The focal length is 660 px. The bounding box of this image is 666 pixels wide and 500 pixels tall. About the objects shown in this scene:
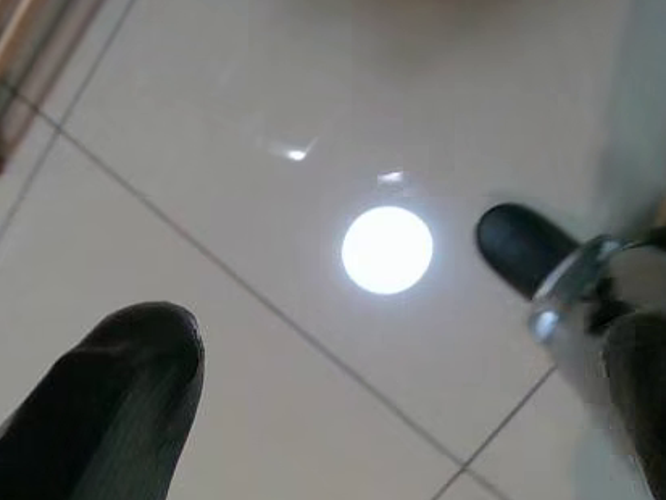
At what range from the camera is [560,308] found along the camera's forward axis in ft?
1.473

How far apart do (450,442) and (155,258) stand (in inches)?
14.58

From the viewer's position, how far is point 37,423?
69 mm

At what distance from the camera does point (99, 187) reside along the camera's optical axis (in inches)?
28.81

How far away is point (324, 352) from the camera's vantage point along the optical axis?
27.16 inches

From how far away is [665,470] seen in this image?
0.085m

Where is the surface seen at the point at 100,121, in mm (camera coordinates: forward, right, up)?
(728, -252, 139)

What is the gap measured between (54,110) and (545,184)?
0.530m

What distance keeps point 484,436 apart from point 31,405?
2.048 ft

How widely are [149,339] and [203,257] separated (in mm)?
643

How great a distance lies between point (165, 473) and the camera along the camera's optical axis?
0.084 metres

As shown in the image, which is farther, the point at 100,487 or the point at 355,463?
the point at 355,463

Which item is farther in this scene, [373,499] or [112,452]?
[373,499]

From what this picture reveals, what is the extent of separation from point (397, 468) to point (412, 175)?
30.4 cm

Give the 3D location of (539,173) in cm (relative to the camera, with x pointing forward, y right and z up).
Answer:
(61.9, 19.6, 7.2)

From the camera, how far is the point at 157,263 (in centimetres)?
72.6

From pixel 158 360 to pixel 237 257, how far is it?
0.632 meters

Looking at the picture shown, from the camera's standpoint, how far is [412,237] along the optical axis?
25.81 inches

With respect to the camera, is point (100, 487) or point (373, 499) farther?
point (373, 499)

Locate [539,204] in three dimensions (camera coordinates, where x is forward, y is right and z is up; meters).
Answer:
(0.620, 0.196, 0.043)

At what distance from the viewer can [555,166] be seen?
0.614 meters
